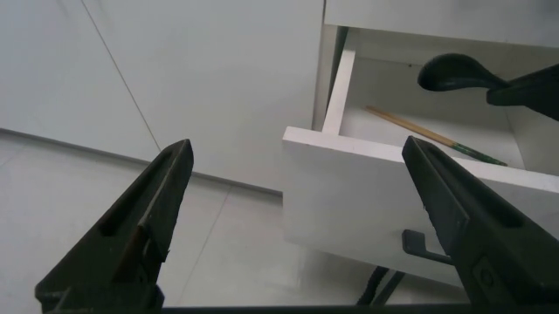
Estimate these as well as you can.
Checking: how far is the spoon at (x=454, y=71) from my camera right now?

10.4 inches

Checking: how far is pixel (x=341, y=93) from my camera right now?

13.7 inches

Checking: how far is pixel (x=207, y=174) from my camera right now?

29.5 inches

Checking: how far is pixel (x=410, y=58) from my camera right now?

23.6 inches

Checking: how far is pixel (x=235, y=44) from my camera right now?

17.5 inches

